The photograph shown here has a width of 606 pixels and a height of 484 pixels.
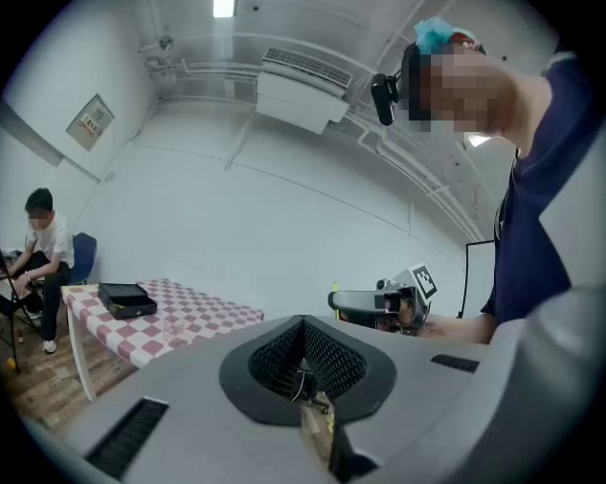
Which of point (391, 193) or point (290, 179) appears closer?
point (290, 179)

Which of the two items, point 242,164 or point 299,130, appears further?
point 299,130

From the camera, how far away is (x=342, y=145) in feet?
5.932

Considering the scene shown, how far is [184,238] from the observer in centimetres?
116.6

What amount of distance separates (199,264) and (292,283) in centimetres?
90.6

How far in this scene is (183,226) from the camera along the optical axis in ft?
3.866

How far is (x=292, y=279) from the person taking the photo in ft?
4.491

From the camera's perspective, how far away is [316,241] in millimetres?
1487

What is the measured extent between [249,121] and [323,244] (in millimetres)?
1756

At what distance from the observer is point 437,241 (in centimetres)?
208.0

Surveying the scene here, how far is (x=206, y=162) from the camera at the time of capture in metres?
1.317

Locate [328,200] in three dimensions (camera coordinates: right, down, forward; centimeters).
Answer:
(29.5, -47.7, 160.2)

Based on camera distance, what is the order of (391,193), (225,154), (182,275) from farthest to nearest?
(391,193) → (225,154) → (182,275)

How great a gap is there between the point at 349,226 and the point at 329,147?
1.122 m

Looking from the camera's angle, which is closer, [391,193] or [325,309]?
[325,309]

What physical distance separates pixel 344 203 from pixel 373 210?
1.471ft

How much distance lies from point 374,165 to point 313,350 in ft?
8.061

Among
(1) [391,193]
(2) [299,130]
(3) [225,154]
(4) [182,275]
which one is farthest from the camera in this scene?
(1) [391,193]

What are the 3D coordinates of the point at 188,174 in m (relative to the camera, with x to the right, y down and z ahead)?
(-1.254, -0.741, 1.250)

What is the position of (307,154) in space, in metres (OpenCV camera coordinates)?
(0.060, -1.094, 1.641)

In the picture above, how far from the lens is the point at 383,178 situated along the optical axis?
1910mm

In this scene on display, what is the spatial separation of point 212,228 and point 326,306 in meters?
1.390

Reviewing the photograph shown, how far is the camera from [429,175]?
4.738 feet
